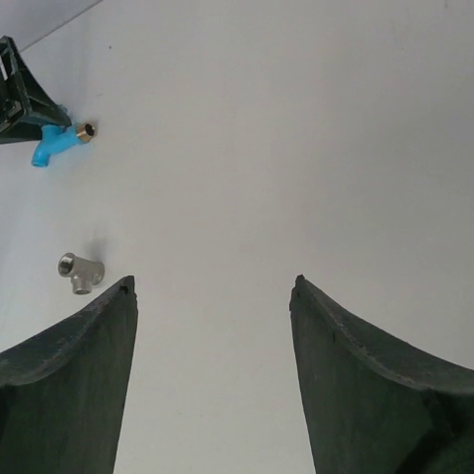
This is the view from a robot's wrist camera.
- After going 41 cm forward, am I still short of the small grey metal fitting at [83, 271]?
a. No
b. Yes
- a. No
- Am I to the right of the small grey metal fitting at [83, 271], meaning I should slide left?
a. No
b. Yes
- b. Yes
